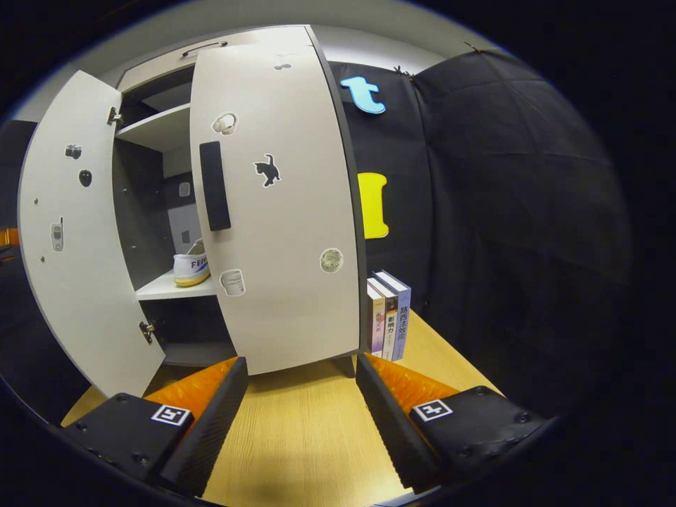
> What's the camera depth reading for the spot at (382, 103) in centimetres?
around 81.4 cm
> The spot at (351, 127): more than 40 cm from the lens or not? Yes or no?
yes
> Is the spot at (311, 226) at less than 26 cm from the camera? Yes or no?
no
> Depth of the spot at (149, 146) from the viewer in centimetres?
around 39.3 cm
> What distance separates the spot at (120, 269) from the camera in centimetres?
around 29.0 cm
